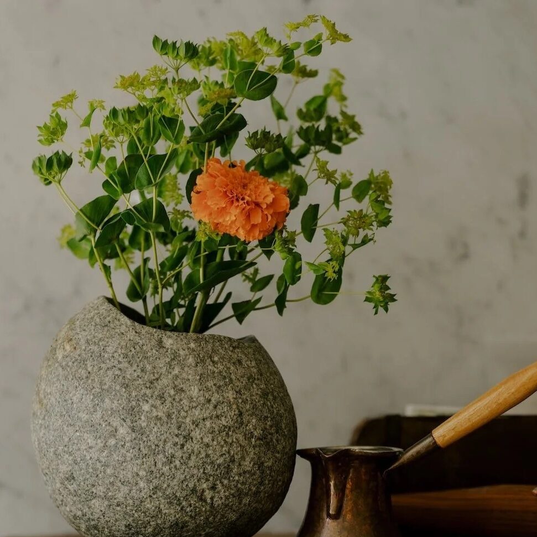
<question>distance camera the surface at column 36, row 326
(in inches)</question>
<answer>48.2 inches</answer>
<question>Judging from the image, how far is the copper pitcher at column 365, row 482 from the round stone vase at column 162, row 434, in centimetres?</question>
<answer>15.0 centimetres</answer>
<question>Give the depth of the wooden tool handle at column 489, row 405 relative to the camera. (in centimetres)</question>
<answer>93.1 centimetres</answer>
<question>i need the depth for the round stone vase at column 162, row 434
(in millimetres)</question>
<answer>920 millimetres</answer>
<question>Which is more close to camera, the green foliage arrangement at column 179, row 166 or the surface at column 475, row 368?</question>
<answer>the green foliage arrangement at column 179, row 166</answer>
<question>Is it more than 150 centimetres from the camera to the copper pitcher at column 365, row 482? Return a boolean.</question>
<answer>false</answer>
